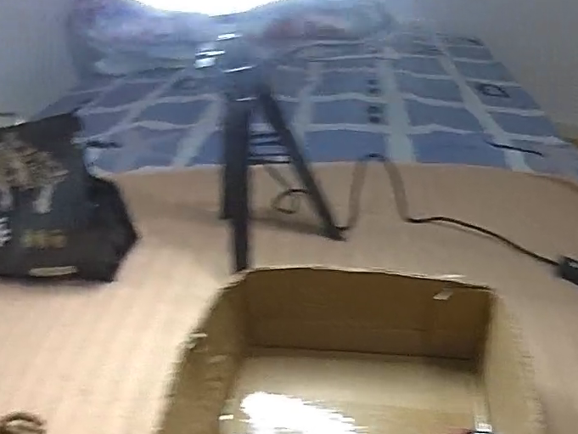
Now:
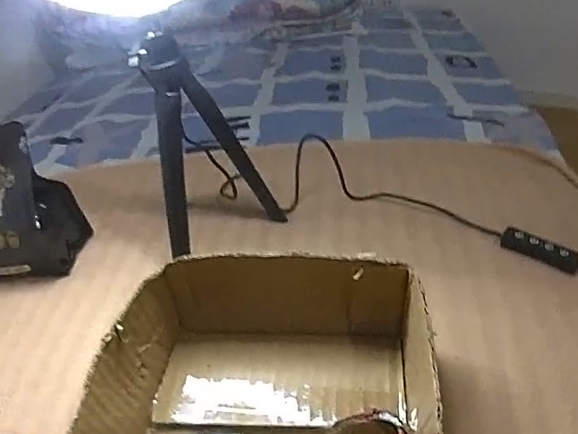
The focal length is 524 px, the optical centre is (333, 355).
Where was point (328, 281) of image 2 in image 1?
[409, 300]
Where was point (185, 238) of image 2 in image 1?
[246, 249]
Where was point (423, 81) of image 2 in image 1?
[459, 108]
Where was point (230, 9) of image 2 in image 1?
[264, 25]
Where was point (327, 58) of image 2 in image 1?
[363, 80]
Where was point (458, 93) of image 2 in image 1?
[495, 121]
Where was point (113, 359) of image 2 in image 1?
[191, 369]
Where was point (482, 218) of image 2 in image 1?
[537, 247]
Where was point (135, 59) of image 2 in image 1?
[206, 59]
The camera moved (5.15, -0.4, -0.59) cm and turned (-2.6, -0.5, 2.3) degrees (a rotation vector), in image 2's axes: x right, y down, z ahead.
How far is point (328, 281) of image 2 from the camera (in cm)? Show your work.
Match in image 1: (409, 300)
Lens distortion: small
Corrected for the turn = (409, 300) rotated by (2.6, 0.5, -2.3) degrees = (411, 273)
Shift in x = 411 - 328 = 83 px
Pixels from centre = 411 - 333 = 78 px
Depth = (focal length × move right - pixels from centre × move ahead) / shift = (524 × 5.15 - 78 × (-0.59)) / 83 = (2698.6 - (-46.02)) / 83 = 2744.62 / 83 = 33.1 cm
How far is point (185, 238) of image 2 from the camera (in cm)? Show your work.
Match in image 1: (246, 249)
Lens distortion: too large to triangulate
Estimated depth ≈ 40.0 cm
